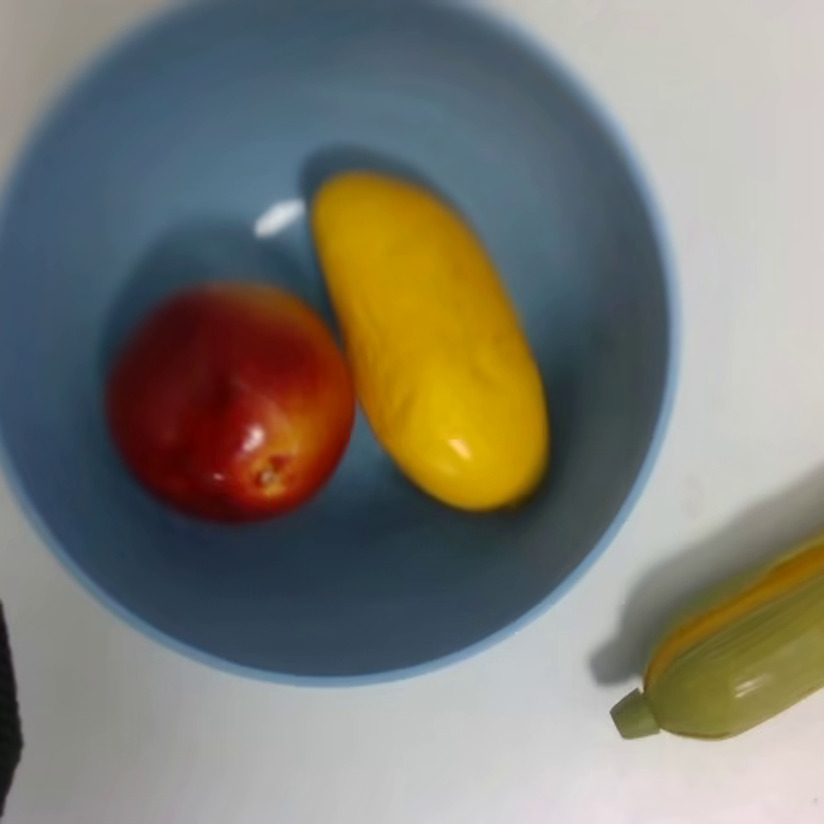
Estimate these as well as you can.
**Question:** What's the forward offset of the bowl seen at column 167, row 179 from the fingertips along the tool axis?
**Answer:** 24.8 cm

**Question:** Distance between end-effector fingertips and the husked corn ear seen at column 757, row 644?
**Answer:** 26.7 cm

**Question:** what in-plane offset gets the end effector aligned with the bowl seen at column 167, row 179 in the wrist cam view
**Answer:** 7.4 cm left, 1.2 cm up

